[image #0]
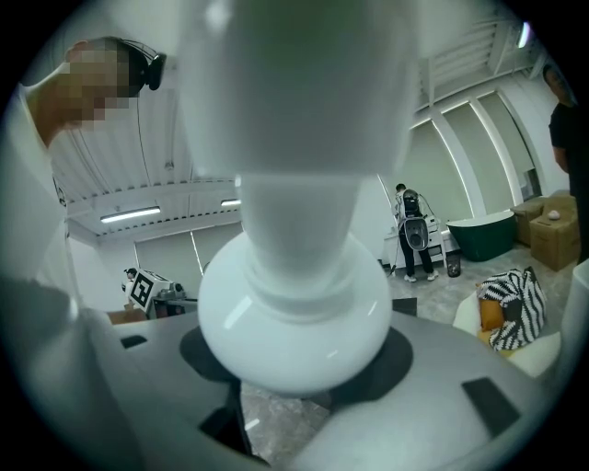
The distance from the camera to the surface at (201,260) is 374 cm.
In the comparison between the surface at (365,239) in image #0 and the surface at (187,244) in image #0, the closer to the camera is the surface at (365,239) in image #0.
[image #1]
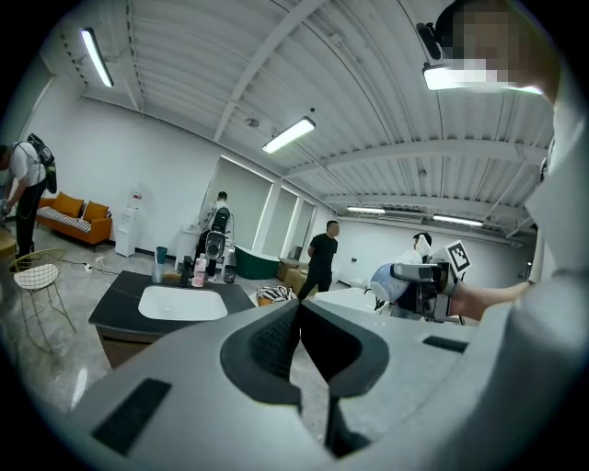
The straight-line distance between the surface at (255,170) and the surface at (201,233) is 207 cm.
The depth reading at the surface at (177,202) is 233 cm.
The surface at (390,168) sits 209 cm from the camera.
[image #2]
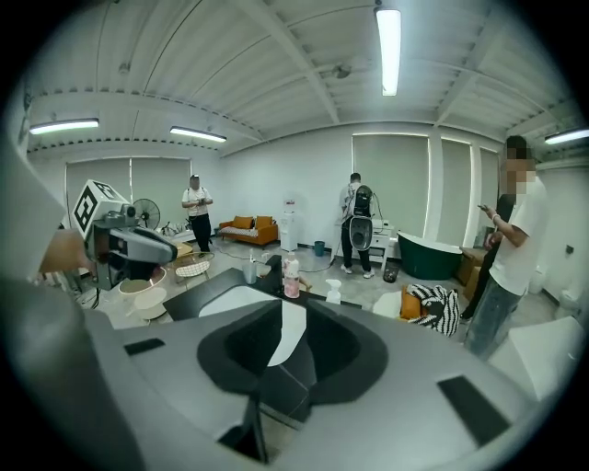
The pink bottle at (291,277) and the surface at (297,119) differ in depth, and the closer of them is the pink bottle at (291,277).
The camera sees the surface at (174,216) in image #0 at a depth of 314 cm.
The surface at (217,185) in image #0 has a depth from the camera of 251 cm.
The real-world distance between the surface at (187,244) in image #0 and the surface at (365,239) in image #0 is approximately 491 cm.
